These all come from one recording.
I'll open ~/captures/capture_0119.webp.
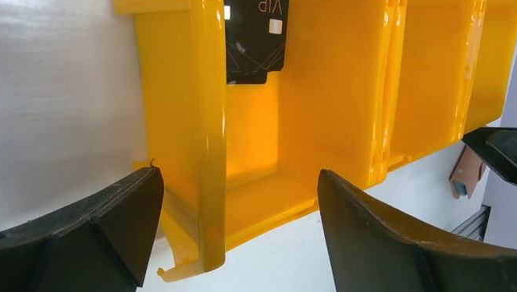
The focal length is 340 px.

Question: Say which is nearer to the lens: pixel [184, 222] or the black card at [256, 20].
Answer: Pixel [184, 222].

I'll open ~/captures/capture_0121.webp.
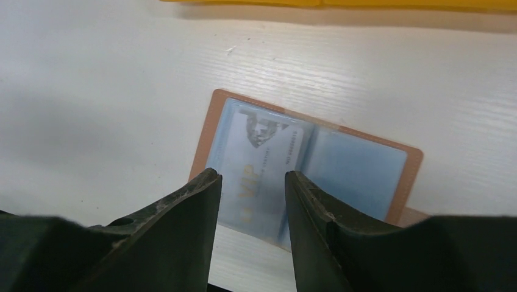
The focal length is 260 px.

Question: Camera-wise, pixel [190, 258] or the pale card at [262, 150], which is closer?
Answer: Pixel [190, 258].

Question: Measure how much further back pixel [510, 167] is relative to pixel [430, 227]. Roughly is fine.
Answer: 135 mm.

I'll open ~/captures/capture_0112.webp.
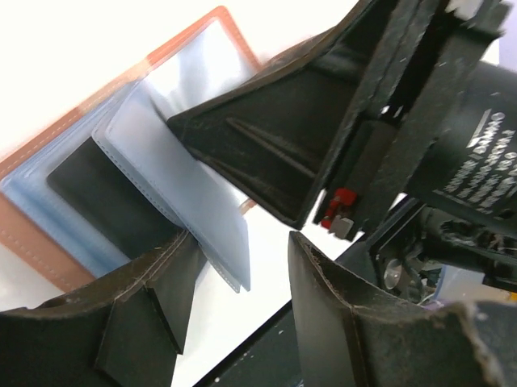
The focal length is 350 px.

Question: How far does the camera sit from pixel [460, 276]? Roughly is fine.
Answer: 449 mm.

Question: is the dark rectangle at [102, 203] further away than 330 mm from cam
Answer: No.

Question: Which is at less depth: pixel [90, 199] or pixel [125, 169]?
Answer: Pixel [125, 169].

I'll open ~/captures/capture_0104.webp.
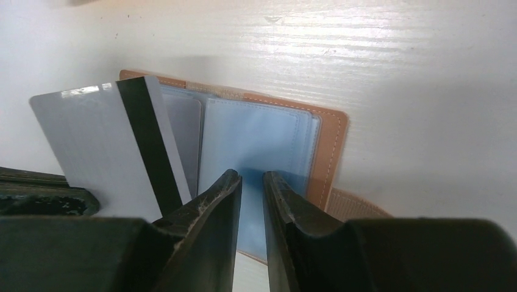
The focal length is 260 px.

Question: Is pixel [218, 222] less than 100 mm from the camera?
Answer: Yes.

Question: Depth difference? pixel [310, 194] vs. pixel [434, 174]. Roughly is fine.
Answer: 25 mm.

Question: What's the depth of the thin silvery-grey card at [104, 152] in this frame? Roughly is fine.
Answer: 129 mm.

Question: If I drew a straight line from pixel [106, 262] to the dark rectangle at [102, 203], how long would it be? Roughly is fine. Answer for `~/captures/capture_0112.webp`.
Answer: 28 mm.

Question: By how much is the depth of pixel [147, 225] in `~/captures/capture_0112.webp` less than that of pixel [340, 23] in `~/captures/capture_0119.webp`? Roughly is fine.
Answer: 34 mm.

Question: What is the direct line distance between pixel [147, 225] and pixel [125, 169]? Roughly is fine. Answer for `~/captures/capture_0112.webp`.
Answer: 51 mm.

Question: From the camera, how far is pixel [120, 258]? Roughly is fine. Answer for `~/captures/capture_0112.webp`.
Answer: 156 mm.

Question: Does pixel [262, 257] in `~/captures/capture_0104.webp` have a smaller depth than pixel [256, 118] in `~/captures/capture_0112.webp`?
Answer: No.

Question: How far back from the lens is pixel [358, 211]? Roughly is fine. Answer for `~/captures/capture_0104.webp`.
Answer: 138 mm.

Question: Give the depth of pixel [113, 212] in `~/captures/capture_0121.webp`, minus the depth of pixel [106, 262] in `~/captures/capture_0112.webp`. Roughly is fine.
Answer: 88 mm.

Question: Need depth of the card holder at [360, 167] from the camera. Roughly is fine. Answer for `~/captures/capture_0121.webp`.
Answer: 189 mm.

